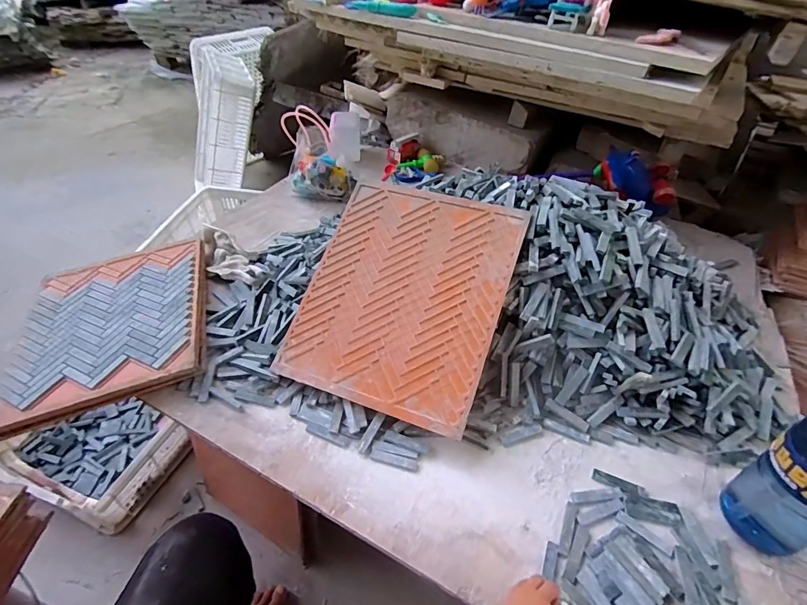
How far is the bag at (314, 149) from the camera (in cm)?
106.5
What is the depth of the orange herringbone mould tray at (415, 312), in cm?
67.8
